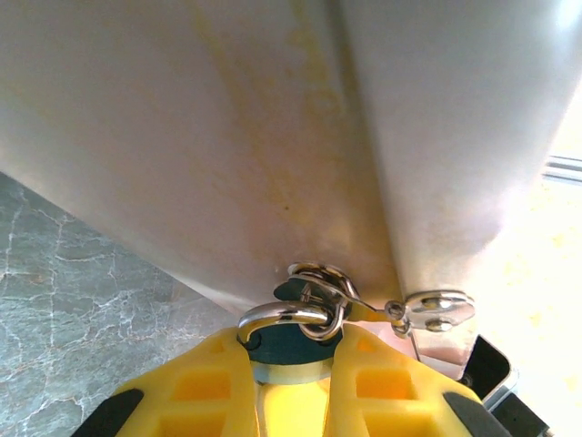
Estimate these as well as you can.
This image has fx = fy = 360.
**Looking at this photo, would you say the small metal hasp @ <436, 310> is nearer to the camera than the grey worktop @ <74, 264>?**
yes

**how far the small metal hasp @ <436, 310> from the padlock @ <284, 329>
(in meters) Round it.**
Straight line: 0.04 meters.

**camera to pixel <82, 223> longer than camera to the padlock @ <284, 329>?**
yes

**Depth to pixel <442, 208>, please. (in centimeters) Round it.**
About 6 centimeters from the camera.

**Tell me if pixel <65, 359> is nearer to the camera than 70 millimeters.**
no

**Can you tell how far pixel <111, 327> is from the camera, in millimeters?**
Approximately 154 millimeters.

